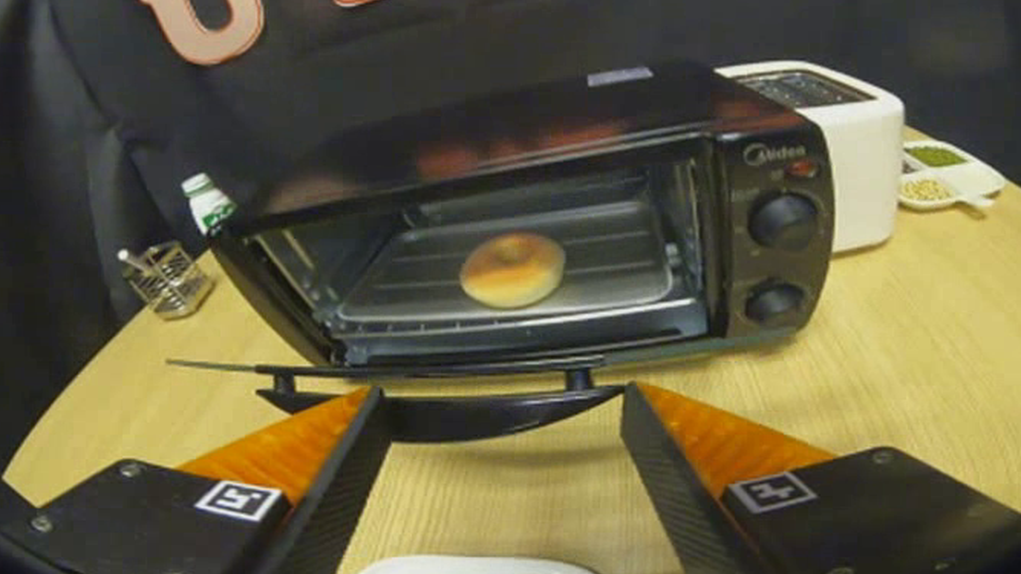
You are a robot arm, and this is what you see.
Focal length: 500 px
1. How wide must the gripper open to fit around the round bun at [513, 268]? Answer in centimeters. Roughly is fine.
That'd be about 7 cm.
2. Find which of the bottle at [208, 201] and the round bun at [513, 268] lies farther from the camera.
The bottle.
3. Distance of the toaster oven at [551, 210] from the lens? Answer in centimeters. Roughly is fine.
Around 44 cm.
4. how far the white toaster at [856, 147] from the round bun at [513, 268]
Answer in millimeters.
271 mm or so.
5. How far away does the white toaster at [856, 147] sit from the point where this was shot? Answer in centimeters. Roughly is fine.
It's about 30 cm away.
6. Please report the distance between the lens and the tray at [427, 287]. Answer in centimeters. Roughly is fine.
Depth: 37 cm.
